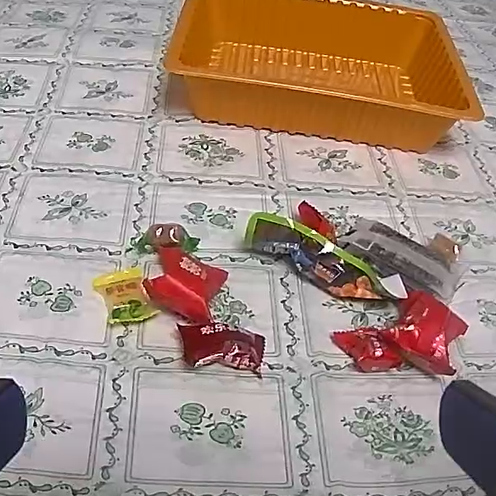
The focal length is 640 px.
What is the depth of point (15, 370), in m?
0.34
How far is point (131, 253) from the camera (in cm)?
42.5
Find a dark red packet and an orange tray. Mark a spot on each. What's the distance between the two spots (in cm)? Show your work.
Dark red packet: at (214, 343), depth: about 35.8 cm
Orange tray: at (261, 56), depth: about 66.1 cm
Offset in the image plane: about 25.4 cm
Depth offset = 66.1 - 35.8 = 30.3 cm
Distance = sqrt(offset in the image plane^2 + depth offset^2) = sqrt(25.4^2 + 30.3^2) = 39.5 cm
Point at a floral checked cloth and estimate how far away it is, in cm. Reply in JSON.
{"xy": [26, 136], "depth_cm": 51.7}
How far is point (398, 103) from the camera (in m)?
0.50
